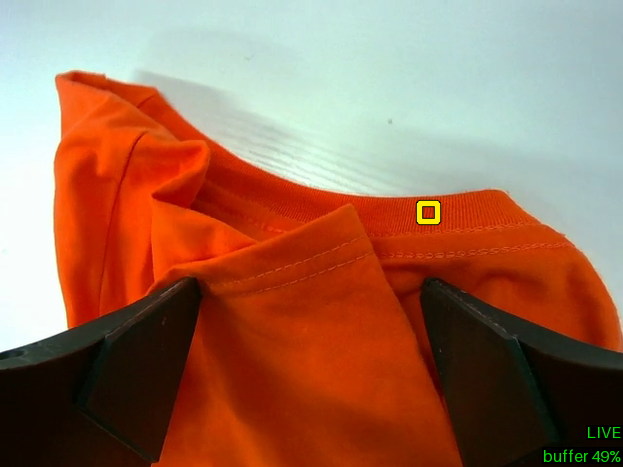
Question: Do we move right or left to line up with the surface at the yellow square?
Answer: right

